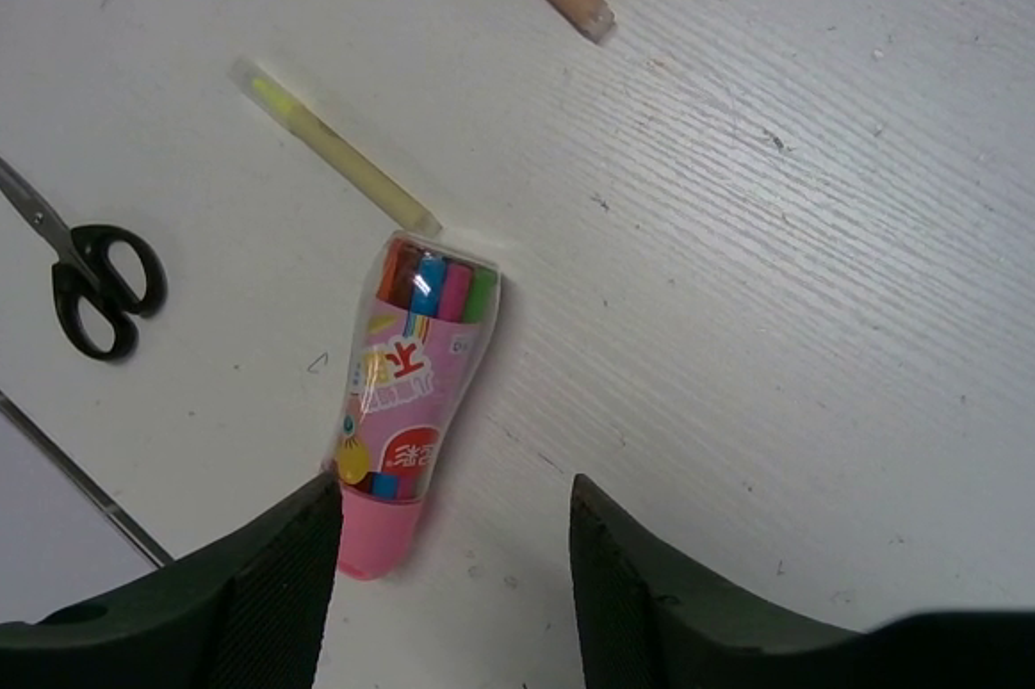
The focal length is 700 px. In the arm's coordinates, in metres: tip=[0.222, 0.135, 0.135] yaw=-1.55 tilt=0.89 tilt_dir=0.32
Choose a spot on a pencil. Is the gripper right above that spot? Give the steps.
Pencil: pixel (586, 13)
Where the gripper would land: (580, 440)
Gap right in the image ≈ 0.003 m
Gap up in the image ≈ 0.154 m
Image right, in the arm's axes = (cos(yaw), sin(yaw)) = (cos(-1.55), sin(-1.55)) = (0.021, -1.000)
Image up, in the arm's axes = (-sin(yaw), cos(yaw)) = (1.000, 0.021)
Move = gap right × image right + gap up × image up = 0.003 × (0.021, -1.000) + 0.154 × (1.000, 0.021) = (0.154, 0.000) m
Goal = tip + move = (0.222, 0.135) + (0.154, 0.000) = (0.376, 0.135) m
Distance to move = √(0.154² + 0.000²) = 0.154 m
Lined up (within 0.02 m)? 0.154 ≥ 0.02, so no
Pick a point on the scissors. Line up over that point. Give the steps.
Scissors: pixel (84, 275)
Where the gripper would land: (580, 440)
Gap right in the image ≈ -0.247 m
Gap up in the image ≈ 0.073 m
Image right, in the arm's axes = (cos(yaw), sin(yaw)) = (cos(-1.55), sin(-1.55)) = (0.021, -1.000)
Image up, in the arm's axes = (-sin(yaw), cos(yaw)) = (1.000, 0.021)
Move = gap right × image right + gap up × image up = -0.247 × (0.021, -1.000) + 0.073 × (1.000, 0.021) = (0.068, 0.249) m
Goal = tip + move = (0.222, 0.135) + (0.068, 0.249) = (0.290, 0.384) m
Distance to move = √(0.068² + 0.249²) = 0.258 m
Lined up to begin with (within 0.02 m)? 0.258 ≥ 0.02, so no
